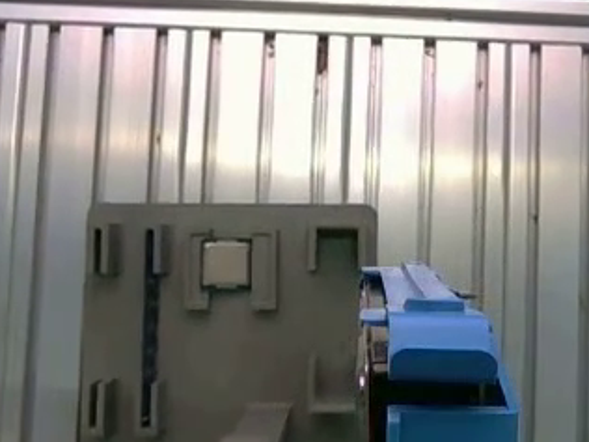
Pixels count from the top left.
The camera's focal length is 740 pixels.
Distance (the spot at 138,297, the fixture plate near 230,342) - 0.07 meters
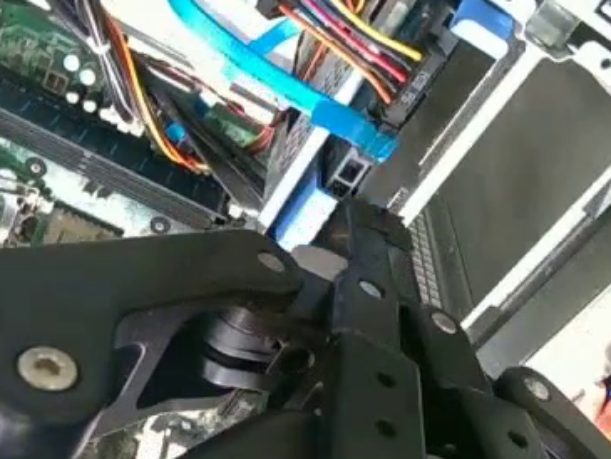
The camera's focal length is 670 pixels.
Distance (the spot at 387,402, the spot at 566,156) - 0.20 meters
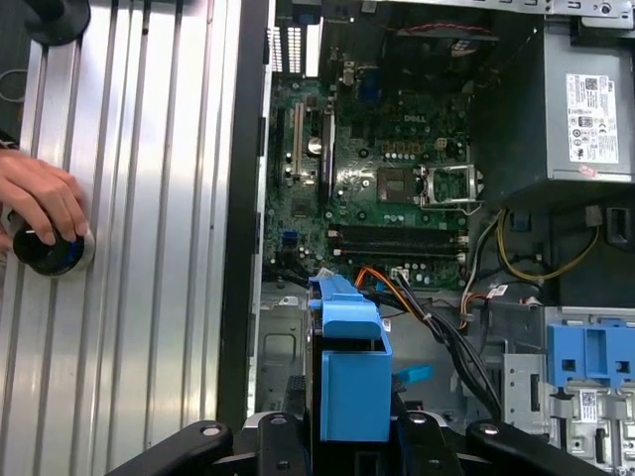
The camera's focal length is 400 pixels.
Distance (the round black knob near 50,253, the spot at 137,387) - 0.18 meters
